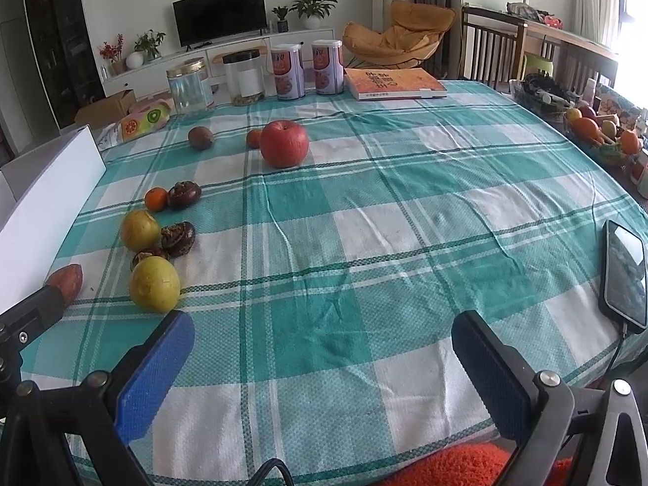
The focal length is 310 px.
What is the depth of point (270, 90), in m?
0.641
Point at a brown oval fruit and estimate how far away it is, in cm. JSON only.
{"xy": [202, 139], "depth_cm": 46.5}
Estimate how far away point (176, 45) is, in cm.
237.2
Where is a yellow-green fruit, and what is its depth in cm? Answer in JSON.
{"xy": [155, 287], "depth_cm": 22.7}
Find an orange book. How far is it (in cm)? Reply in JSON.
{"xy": [367, 83], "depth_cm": 60.8}
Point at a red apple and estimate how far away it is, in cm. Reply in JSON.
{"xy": [285, 139], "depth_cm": 38.3}
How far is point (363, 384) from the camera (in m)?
0.197
